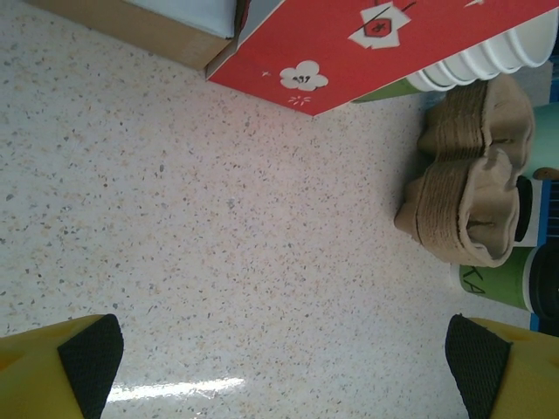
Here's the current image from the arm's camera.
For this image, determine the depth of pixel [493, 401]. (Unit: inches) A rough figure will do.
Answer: Somewhere near 3 in.
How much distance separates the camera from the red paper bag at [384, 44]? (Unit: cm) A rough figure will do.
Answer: Somewhere near 20 cm.
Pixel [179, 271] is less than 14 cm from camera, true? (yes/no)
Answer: No.
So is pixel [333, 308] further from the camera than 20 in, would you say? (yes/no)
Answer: No.
